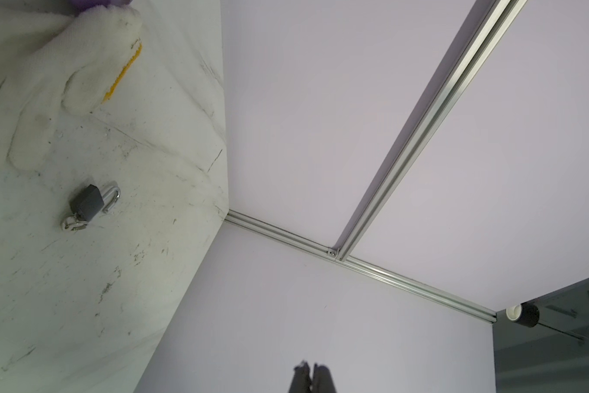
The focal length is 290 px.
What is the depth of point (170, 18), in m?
0.352
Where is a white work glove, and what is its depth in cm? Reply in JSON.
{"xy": [72, 66], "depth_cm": 22.7}
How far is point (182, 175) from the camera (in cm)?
51.8
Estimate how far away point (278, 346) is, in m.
0.807
